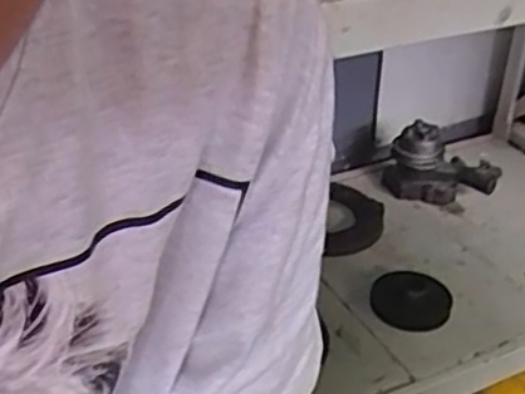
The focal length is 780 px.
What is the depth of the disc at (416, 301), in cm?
135.2
